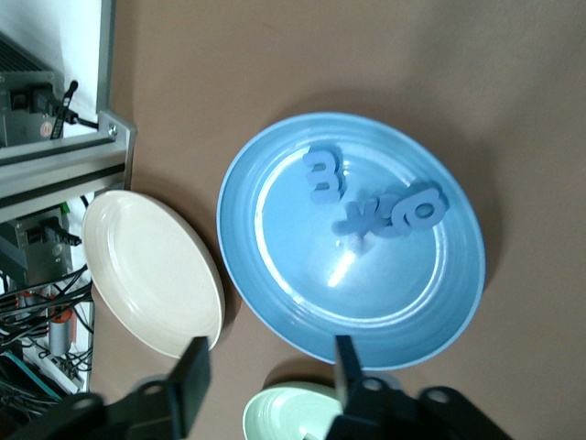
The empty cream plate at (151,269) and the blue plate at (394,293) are 27 cm apart.
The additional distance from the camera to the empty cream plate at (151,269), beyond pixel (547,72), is 21 cm.
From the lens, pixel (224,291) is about 36 cm away.
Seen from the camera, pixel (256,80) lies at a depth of 26 cm.
